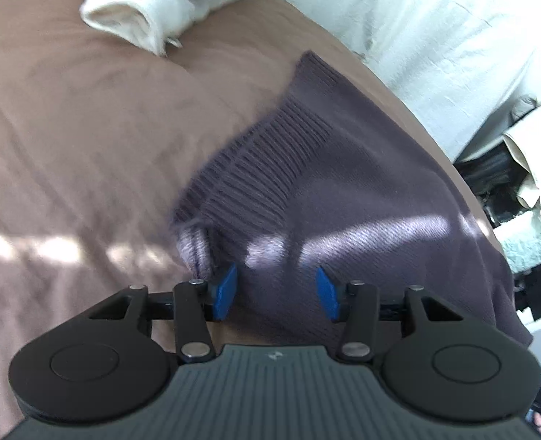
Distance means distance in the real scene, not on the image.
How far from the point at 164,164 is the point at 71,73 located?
110mm

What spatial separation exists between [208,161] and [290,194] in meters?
0.062

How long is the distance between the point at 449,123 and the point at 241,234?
2.679 feet

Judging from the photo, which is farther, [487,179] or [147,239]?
[487,179]

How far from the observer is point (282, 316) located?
0.489 feet

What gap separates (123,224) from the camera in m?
0.133

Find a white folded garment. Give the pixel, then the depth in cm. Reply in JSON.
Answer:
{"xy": [135, 21], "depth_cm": 15.5}

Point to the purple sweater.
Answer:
(362, 185)

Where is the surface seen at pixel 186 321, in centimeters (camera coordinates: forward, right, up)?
(7.5, -2.5, -3.0)

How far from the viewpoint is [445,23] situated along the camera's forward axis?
0.478 m

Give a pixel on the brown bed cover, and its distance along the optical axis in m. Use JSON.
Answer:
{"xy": [87, 156], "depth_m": 0.132}

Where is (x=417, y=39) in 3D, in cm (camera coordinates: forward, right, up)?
(53.0, 39.3, 47.8)

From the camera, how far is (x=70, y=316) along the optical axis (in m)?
0.099

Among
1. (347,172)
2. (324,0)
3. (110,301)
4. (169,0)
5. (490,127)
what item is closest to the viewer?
(110,301)

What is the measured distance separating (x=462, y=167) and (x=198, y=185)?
107.5 centimetres

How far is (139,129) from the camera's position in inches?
6.25

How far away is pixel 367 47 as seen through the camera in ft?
1.986

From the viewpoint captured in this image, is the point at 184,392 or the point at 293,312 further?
the point at 293,312

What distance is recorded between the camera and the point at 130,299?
8.6 cm

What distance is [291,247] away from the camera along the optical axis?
0.168 metres
